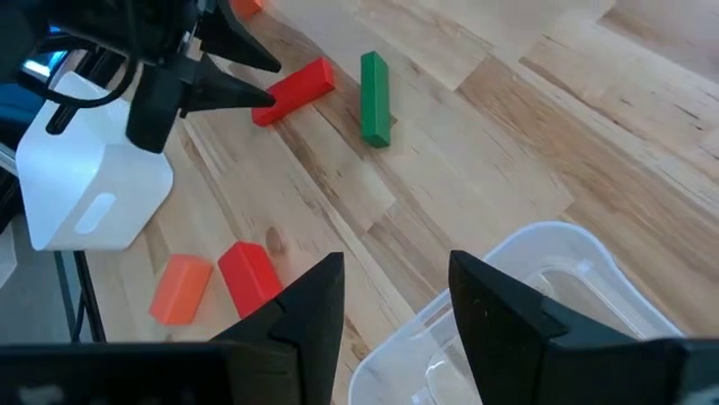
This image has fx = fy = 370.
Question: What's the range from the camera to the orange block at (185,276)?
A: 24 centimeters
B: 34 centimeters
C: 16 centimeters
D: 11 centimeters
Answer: B

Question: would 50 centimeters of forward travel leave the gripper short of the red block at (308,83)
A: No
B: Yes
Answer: A

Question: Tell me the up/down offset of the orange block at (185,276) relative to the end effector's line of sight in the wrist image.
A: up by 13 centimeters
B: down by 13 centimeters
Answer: B

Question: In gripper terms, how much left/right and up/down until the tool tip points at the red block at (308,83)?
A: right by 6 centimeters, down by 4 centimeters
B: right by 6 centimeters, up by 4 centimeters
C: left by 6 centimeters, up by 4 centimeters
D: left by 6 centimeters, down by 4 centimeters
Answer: C

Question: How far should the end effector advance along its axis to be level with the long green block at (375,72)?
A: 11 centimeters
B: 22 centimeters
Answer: B

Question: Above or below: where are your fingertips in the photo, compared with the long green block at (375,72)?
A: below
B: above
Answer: A

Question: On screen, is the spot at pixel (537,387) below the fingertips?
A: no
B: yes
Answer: B

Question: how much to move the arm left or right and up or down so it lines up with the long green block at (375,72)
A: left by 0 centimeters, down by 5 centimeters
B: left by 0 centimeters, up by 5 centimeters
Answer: B

